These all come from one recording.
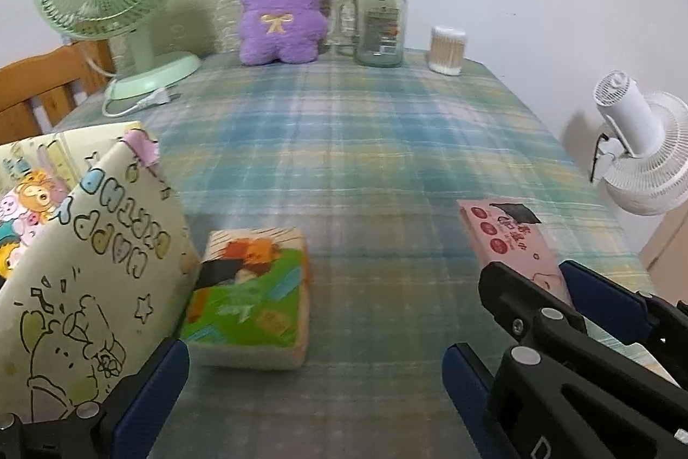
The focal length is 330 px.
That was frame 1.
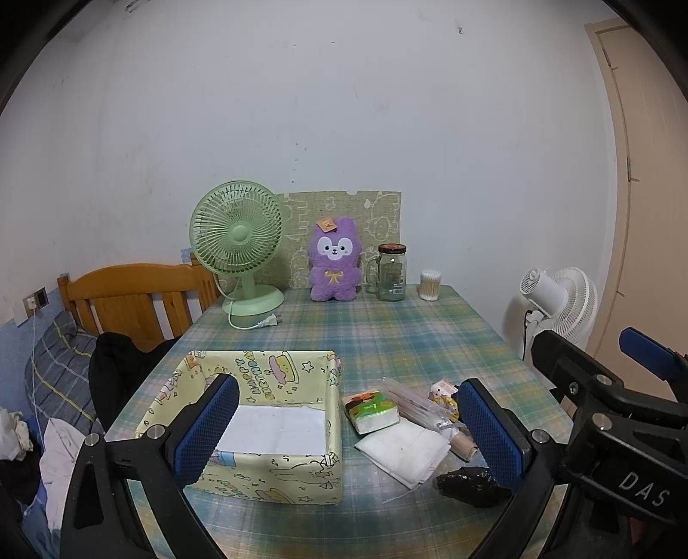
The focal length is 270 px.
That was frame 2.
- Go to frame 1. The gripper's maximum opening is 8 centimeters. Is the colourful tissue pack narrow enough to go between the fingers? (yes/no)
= yes
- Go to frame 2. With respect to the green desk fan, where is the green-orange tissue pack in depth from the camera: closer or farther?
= closer
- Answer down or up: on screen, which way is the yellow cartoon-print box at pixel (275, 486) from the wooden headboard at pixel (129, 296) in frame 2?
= down
